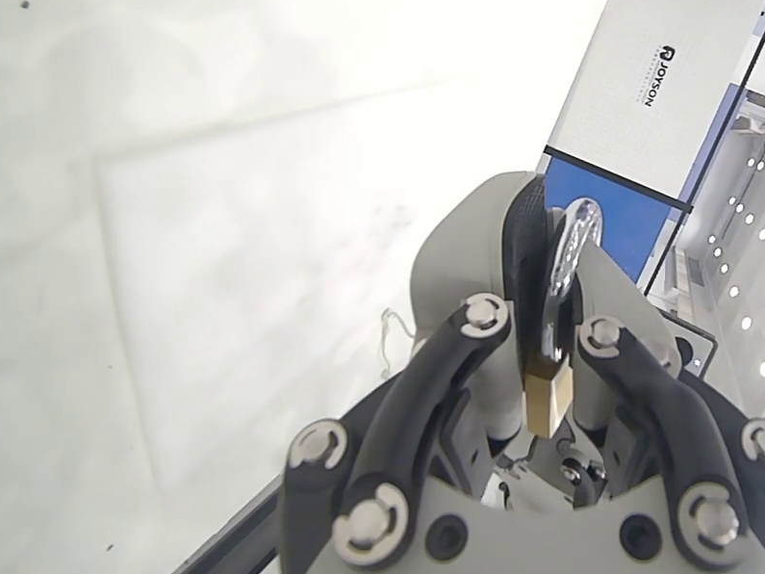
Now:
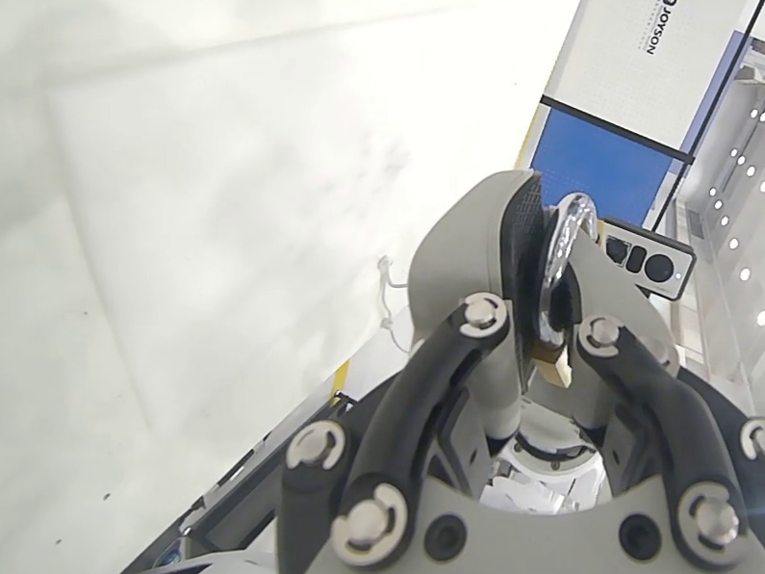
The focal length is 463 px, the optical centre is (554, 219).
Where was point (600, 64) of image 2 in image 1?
[600, 115]
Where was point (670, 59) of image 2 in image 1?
[667, 111]
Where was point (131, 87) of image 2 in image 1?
[173, 160]
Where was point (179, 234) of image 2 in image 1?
[201, 292]
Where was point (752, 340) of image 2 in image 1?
[755, 391]
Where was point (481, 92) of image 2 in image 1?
[486, 151]
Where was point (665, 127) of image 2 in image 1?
[663, 176]
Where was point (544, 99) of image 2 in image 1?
[546, 149]
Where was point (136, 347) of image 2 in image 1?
[151, 399]
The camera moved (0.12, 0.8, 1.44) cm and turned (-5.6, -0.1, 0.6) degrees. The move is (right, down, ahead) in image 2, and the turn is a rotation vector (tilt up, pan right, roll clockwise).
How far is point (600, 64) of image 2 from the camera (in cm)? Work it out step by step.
In image 1: (600, 115)
Lens distortion: small
With the camera's turn undone = (600, 115) rotated by (5.6, 0.1, -0.6) degrees = (601, 66)
Shift in y = 66 - 64 = 2 px, too small to triangulate
Estimated depth: about 293.7 cm
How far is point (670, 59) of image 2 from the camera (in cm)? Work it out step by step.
In image 1: (667, 111)
Lens distortion: small
With the camera's turn undone = (667, 111) rotated by (5.6, 0.1, -0.6) degrees = (670, 61)
Shift in y = 61 - 59 = 2 px, too small to triangulate
Estimated depth: about 280.0 cm
